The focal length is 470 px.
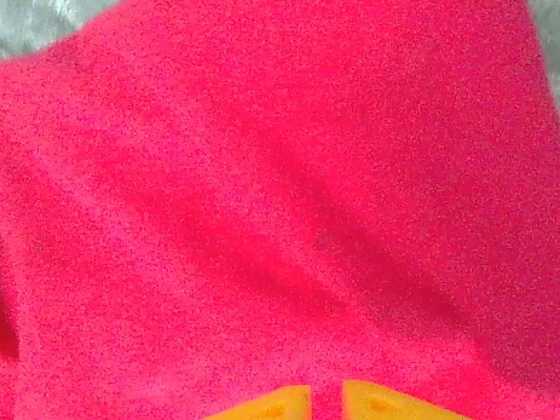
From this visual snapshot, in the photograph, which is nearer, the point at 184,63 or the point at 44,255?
the point at 184,63

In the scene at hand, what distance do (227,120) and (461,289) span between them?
7.5 cm

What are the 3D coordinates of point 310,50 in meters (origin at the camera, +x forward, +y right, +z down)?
(0.120, 0.008, -0.040)

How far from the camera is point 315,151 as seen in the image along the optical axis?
0.401 ft

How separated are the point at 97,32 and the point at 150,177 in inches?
1.77

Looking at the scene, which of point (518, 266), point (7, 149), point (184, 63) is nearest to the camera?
point (518, 266)

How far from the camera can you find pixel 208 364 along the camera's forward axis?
14.1 cm

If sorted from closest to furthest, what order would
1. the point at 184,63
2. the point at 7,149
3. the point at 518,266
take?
1. the point at 518,266
2. the point at 184,63
3. the point at 7,149

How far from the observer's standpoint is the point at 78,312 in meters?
0.160

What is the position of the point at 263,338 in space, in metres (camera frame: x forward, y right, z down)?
(0.133, -0.005, 0.036)

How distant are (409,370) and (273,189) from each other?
59 millimetres

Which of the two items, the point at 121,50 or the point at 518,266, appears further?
the point at 121,50

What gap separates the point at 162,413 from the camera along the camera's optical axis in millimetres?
151

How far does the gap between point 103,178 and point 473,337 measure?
116mm

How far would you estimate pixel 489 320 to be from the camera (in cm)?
11.0

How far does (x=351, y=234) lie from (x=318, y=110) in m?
0.033

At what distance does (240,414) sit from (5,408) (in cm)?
15.5

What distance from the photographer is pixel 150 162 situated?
0.469 feet

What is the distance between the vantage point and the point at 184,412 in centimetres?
14.8

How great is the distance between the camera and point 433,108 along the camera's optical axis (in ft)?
0.359

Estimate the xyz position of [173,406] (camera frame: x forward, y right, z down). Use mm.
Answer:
(149, -33, 61)

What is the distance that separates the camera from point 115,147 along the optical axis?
147 millimetres

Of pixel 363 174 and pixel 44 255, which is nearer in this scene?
pixel 363 174
